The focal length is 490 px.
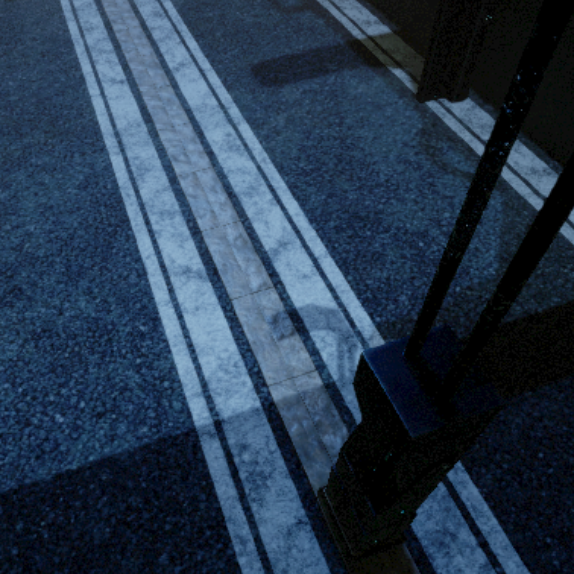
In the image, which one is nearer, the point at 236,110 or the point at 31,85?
the point at 236,110

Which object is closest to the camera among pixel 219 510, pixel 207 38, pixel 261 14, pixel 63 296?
pixel 219 510

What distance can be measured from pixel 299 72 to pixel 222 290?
5119 millimetres

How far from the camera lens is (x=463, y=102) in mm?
8539

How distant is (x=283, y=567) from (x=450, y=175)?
568 cm

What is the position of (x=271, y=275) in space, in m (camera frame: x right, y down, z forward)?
(-0.22, -0.11, 6.06)

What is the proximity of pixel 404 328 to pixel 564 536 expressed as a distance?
2.42m

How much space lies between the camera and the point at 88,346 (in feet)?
17.3

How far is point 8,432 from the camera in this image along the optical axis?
4.56 meters

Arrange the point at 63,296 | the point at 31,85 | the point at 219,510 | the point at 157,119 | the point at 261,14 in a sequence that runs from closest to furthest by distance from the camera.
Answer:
1. the point at 219,510
2. the point at 63,296
3. the point at 157,119
4. the point at 31,85
5. the point at 261,14

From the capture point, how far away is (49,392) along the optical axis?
4.87 meters

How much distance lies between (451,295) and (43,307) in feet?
15.9

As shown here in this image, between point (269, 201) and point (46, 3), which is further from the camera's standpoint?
point (46, 3)

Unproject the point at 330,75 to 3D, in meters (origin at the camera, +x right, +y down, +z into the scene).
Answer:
(0.69, -3.59, 9.14)

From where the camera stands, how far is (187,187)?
7.09m

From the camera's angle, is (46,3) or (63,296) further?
(46,3)

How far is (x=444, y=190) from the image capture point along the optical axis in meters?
7.10

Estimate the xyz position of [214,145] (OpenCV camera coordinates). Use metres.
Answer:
(-1.16, -2.14, 7.84)

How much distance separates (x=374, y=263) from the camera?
243 inches

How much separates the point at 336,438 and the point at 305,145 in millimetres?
4787

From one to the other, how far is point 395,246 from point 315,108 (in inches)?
129

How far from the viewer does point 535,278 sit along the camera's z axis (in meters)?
6.05

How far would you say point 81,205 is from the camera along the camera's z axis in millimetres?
6853
